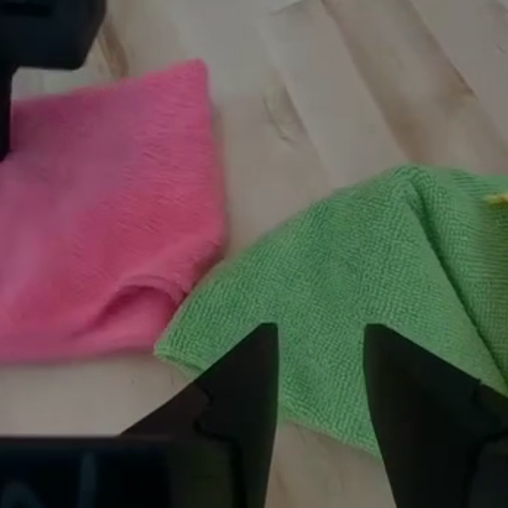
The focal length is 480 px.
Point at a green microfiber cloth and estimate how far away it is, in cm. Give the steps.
Pixel: (397, 256)
Edges: (329, 434), (374, 180)
Size in the image = sqrt((374 - 329)^2 + (434 - 180)^2) = 258 px
Physical size: about 10.6 cm
Depth = focal length * physical size / size in the image = 480 * 10.6 / 258 = 19.7 cm
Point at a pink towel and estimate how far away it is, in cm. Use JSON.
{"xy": [75, 246], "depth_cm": 23.3}
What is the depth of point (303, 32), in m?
0.29
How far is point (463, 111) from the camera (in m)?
0.26
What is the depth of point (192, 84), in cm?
26.2
